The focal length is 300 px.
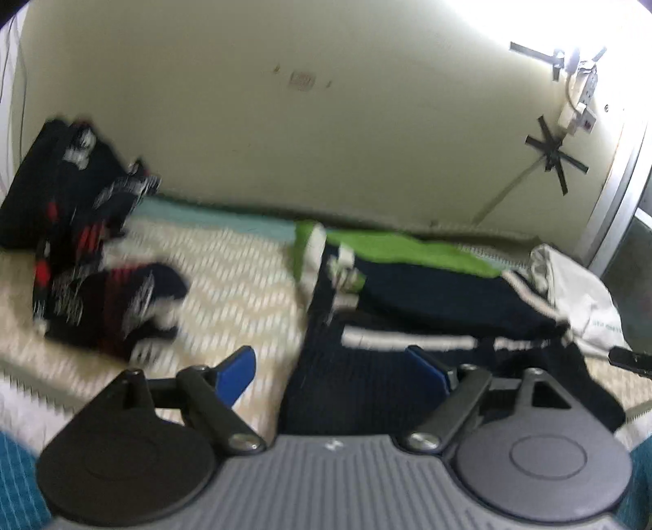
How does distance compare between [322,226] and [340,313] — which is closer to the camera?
[340,313]

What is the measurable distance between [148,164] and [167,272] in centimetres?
32.0

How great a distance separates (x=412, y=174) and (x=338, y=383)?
360 mm

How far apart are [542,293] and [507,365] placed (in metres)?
0.185

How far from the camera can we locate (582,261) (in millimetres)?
555

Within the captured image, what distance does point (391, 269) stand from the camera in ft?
1.143

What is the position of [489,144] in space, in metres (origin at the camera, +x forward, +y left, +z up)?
(0.423, -0.266, 0.232)

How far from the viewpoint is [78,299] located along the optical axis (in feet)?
0.611

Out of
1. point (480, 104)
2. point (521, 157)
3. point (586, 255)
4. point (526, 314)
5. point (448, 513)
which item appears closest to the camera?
point (448, 513)

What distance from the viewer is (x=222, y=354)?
219 millimetres

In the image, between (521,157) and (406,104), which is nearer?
(406,104)

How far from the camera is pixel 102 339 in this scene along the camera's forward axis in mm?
183

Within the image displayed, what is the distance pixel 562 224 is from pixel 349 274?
57.3 cm

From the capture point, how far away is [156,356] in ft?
0.657

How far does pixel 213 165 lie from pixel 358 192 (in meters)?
0.227

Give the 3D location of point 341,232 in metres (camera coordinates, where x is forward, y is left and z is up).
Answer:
(0.402, -0.015, 0.067)

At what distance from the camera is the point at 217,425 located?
6.5 centimetres

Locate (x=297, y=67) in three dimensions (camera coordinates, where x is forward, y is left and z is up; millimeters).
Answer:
(338, 45, 293)

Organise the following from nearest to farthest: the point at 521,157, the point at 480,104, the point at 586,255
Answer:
the point at 480,104
the point at 521,157
the point at 586,255

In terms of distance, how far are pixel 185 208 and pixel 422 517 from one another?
0.444m

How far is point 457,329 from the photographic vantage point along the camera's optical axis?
28.5 cm

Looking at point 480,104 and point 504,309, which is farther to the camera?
point 480,104

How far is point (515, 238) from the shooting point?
1.672 ft
